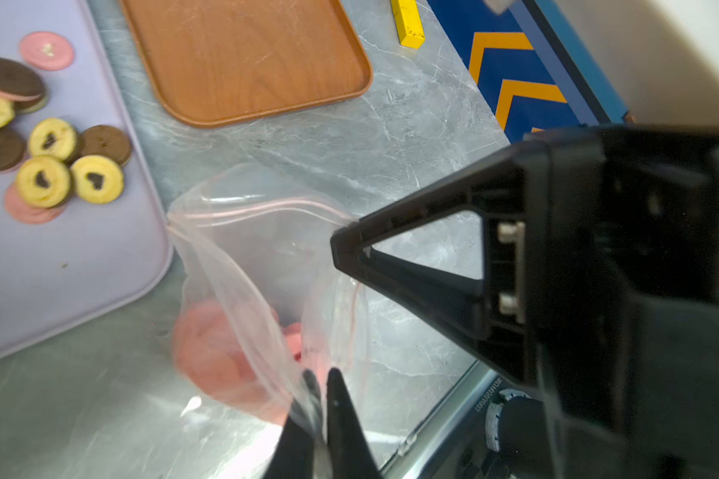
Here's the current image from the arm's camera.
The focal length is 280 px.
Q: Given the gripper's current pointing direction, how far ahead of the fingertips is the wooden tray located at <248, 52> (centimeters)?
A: 25.0 centimeters ahead.
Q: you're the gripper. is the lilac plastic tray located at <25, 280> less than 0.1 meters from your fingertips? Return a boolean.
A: false
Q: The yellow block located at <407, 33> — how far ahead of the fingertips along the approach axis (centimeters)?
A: Still 35.1 centimeters.
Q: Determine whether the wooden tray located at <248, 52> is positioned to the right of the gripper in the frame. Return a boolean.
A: false
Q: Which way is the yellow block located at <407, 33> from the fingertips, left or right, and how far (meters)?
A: Should be 0.106 meters right.
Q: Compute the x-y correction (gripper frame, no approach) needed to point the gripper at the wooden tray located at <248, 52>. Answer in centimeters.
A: Move the gripper 7.3 centimeters left and 10.8 centimeters up.
